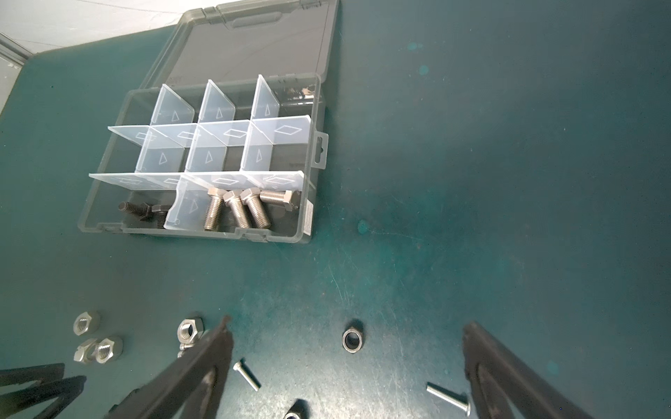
what depth is pixel <76, 52> at
~52.0 cm

Depth to pixel <320, 308>, please.
~26.4 cm

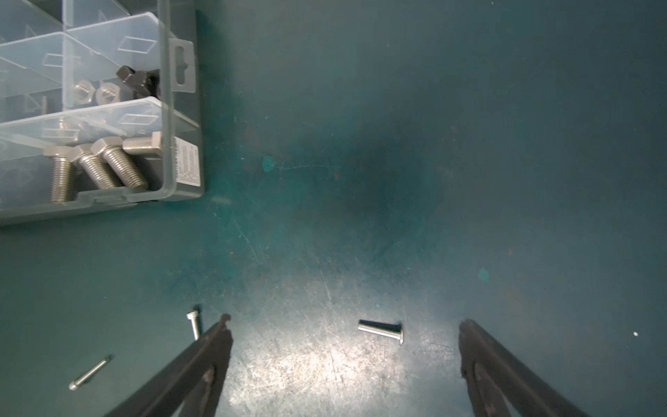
what depth is pixel <555, 62> at
~21.0 cm

Depth to pixel <468, 338>, please.
~8.8 cm

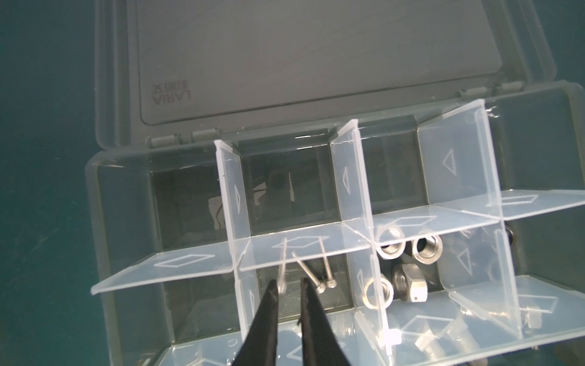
what depth is pixel <346, 316> at
~15.3 cm

Depth to pixel <260, 197>, please.
~16.0 cm

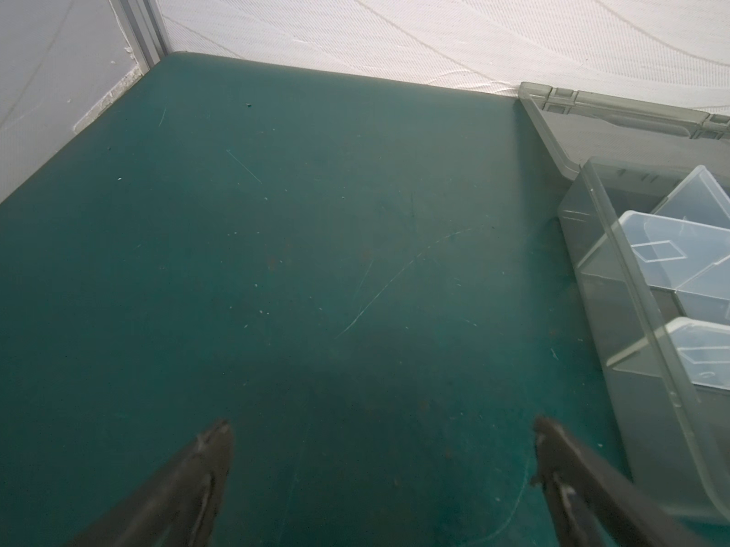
what depth is pixel <518, 114> at
~33.4 cm

Depth to pixel <138, 243>, please.
~20.6 cm

